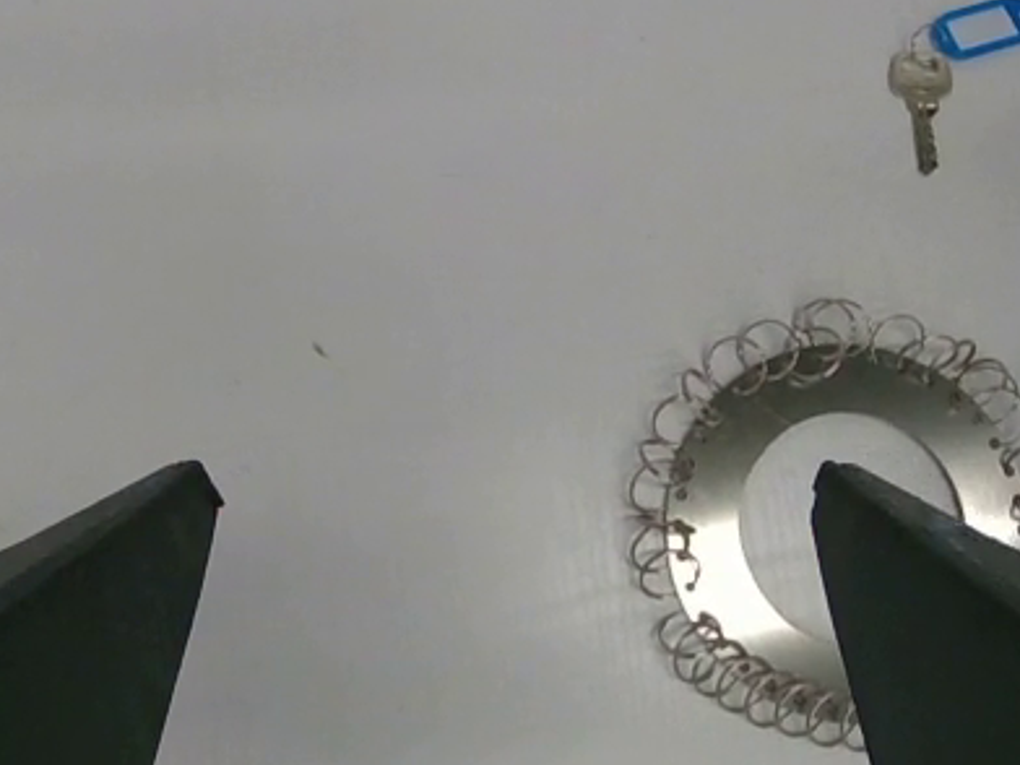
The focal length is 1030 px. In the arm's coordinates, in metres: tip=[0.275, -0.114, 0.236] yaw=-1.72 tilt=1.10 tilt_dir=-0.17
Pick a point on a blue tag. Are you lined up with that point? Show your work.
Blue tag: at (992, 24)
Spot straight below the gripper: (493, 543)
Gap right in the image ≈ 0.206 m
Gap up in the image ≈ 0.214 m
Image right, in the arm's axes = (cos(yaw), sin(yaw)) = (cos(-1.72), sin(-1.72)) = (-0.149, -0.989)
Image up, in the arm's axes = (-sin(yaw), cos(yaw)) = (0.989, -0.149)
Move = gap right · image right + gap up · image up = 0.206 · (-0.149, -0.989) + 0.214 · (0.989, -0.149) = (0.181, -0.236) m
Target = tip + move = (0.275, -0.114) + (0.181, -0.236) = (0.456, -0.350) m
Distance to move = √(0.181² + (-0.236)²) = 0.297 m
Lined up (within 0.02 m)? 0.297 ≥ 0.02, so no
